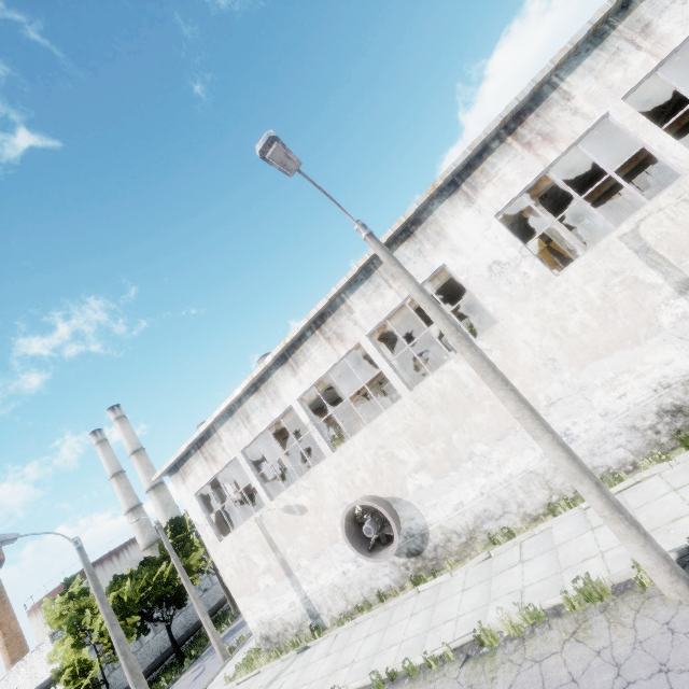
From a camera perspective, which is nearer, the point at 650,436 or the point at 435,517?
the point at 650,436

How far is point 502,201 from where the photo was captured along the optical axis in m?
10.6

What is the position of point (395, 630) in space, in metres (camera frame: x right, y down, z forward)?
(1.57, 8.77, 10.57)

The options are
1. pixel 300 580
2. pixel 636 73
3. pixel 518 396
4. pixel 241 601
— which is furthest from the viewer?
pixel 241 601

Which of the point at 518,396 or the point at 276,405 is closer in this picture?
the point at 518,396

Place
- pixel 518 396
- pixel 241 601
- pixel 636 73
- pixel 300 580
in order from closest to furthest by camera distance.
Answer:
pixel 518 396, pixel 636 73, pixel 300 580, pixel 241 601

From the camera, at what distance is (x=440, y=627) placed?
30.2 feet

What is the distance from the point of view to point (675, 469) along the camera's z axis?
8.41 m

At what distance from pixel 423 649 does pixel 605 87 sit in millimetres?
15725

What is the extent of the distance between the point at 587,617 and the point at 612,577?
90 centimetres

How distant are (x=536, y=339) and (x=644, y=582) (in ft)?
20.1

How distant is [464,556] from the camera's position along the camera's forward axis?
11.6m

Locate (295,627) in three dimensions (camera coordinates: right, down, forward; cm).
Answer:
(-211, 1216, 1482)

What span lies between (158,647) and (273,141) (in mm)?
42242

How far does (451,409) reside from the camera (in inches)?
456

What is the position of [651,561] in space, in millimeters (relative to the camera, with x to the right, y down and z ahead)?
(5102, 3601, 5719)

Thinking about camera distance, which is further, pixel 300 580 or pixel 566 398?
pixel 300 580

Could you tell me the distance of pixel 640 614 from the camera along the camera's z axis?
5.84m

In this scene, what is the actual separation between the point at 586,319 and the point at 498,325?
227 cm

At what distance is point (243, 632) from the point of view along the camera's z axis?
23.0 metres

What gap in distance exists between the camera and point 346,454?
44.0ft

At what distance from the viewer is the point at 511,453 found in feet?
35.5

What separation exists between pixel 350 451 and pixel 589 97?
43.8ft
